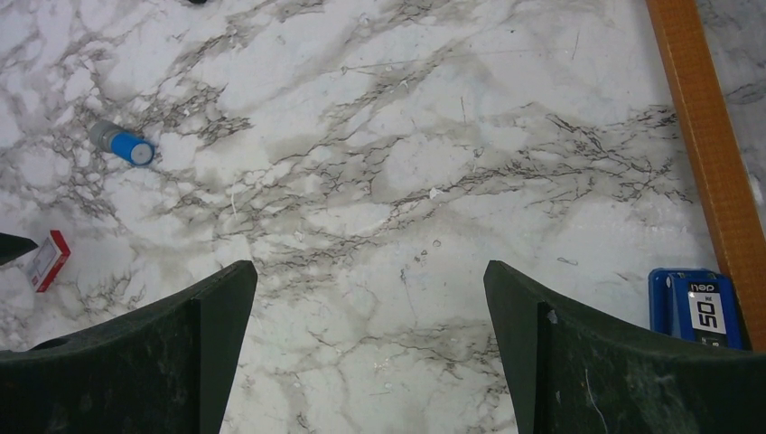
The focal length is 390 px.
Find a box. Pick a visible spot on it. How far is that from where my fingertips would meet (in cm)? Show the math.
Where the fingertips would meet: at (371, 269), depth ≈ 14.9 cm
Box: at (51, 255), depth ≈ 46.0 cm
Forward = object depth - fingertip depth = 46.0 - 14.9 = 31.1 cm
Right of the fingertips ≈ -39.1 cm
Down from the fingertips ≈ 2.4 cm
Distance = √(forward² + right² + down²) = √(31.1² + (-39.1)² + 2.4²) = 50.0 cm
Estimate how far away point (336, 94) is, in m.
0.33
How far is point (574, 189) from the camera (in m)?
0.25
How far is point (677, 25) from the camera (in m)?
0.22
